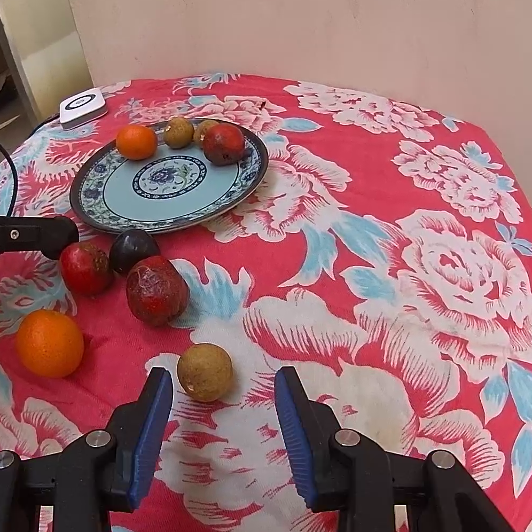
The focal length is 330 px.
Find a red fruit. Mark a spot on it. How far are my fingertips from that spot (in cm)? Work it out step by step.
Where the fingertips would meet: at (227, 383), depth ≈ 12.9 cm
Red fruit: at (157, 290), depth ≈ 14.6 cm
Forward = object depth - fingertip depth = 14.6 - 12.9 = 1.7 cm
Right of the fingertips ≈ -3.1 cm
Down from the fingertips ≈ -3.7 cm
Straight-line distance = √(forward² + right² + down²) = √(1.7² + (-3.1)² + (-3.7)²) = 5.1 cm
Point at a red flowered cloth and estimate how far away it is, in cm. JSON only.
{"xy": [385, 261], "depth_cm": 17.5}
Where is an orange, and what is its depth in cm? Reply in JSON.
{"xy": [51, 343], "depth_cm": 13.6}
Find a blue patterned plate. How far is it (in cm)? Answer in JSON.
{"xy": [169, 192], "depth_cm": 22.4}
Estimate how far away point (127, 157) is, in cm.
24.1
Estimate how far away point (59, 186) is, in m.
0.254
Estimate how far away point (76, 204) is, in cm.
21.1
